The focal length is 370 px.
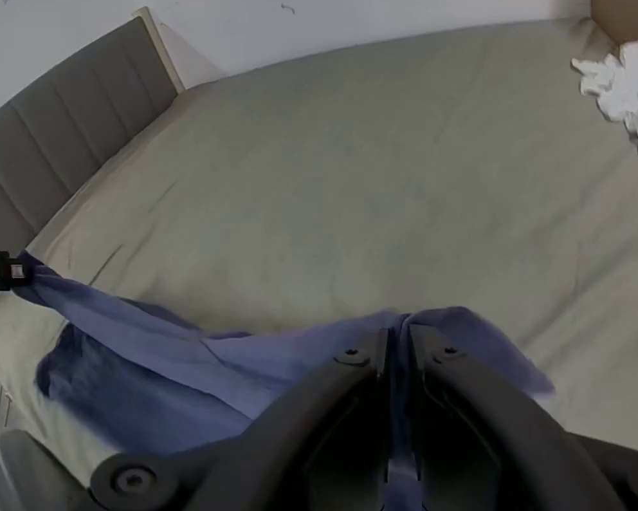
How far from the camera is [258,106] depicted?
2.854 feet

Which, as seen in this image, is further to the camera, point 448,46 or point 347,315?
point 448,46

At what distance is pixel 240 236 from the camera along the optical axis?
53.2 centimetres

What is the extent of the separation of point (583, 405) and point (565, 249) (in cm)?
16.4

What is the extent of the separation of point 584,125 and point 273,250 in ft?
1.57

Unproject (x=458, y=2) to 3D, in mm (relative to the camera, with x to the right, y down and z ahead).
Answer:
(369, -701, 795)

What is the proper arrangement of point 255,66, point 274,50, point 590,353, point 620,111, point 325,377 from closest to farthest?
1. point 325,377
2. point 590,353
3. point 620,111
4. point 274,50
5. point 255,66

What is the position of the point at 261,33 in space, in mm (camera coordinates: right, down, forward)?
(-229, -728, 1081)

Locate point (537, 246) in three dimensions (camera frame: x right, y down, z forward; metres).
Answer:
(0.223, -0.002, 0.332)

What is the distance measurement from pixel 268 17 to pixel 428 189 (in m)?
0.95

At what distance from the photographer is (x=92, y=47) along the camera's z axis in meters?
0.97

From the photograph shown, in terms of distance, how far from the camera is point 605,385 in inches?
8.81

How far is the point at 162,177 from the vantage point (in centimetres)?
78.2

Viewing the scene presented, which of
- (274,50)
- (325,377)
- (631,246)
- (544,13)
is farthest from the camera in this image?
(274,50)

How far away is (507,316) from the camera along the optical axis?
0.30 meters

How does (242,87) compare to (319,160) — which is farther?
(242,87)

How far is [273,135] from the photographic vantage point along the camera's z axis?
0.72 metres

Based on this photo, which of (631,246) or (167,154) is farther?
(167,154)

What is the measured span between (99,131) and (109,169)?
0.18 m

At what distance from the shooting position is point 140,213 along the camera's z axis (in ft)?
2.31

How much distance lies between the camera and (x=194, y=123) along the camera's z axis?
96.1 centimetres

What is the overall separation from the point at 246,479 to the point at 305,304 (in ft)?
1.15

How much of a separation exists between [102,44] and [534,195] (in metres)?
1.35
